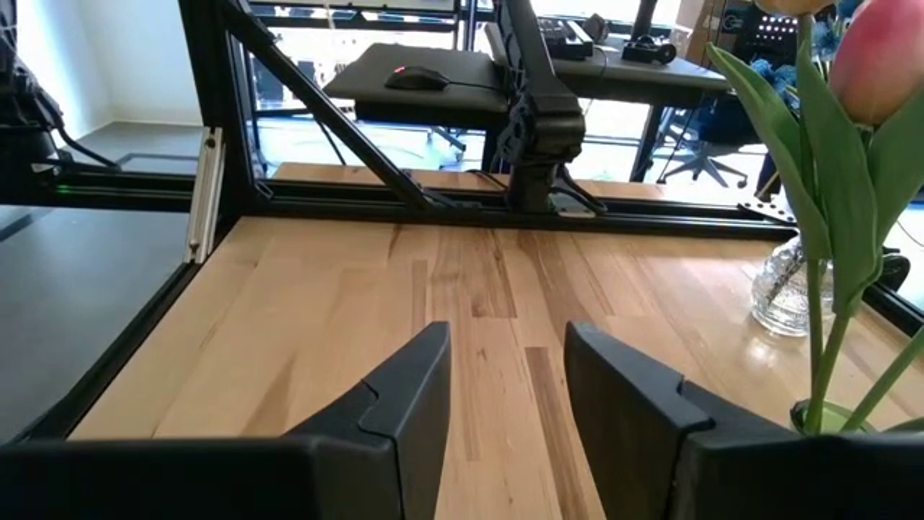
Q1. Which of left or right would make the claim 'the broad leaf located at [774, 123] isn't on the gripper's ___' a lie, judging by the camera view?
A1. Right

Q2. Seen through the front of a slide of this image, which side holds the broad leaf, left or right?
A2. Right

